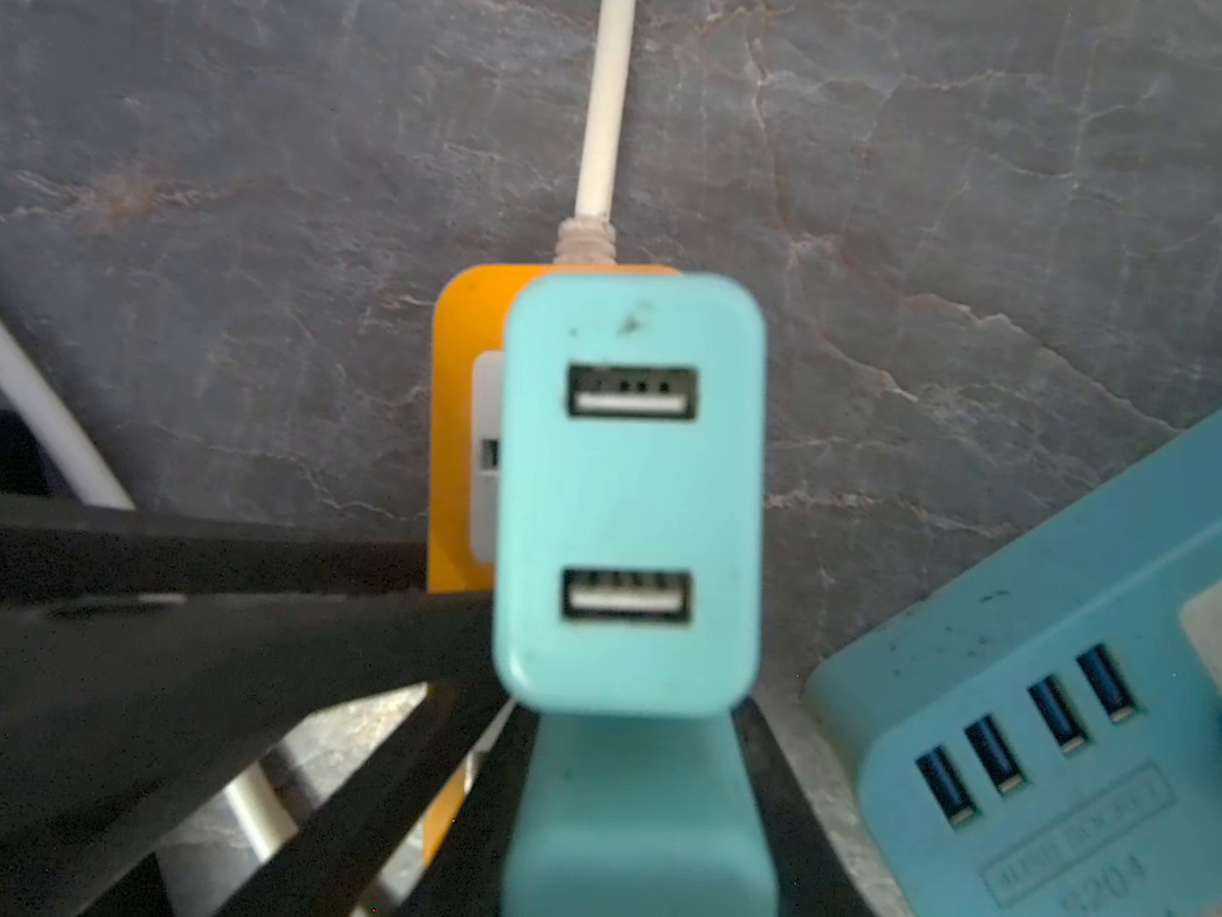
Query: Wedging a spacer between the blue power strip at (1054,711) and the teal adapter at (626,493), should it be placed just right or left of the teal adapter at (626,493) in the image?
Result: right
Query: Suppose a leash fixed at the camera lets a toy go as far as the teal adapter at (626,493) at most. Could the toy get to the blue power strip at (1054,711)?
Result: no
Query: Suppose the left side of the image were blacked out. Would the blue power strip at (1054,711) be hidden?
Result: no
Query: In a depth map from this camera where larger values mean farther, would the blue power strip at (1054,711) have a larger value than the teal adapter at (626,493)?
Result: yes
